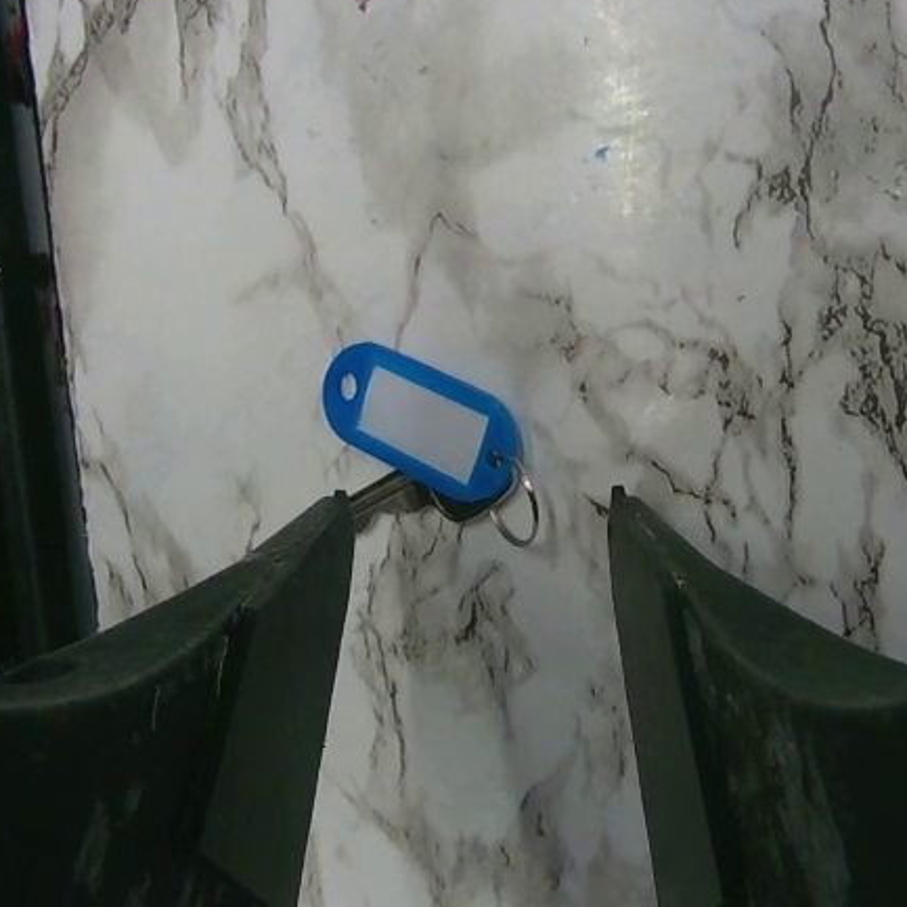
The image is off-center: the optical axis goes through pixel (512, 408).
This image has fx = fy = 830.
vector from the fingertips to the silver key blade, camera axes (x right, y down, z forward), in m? (-0.019, -0.002, 0.026)
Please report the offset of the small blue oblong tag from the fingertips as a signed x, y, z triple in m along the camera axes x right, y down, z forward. (-0.015, -0.018, 0.020)
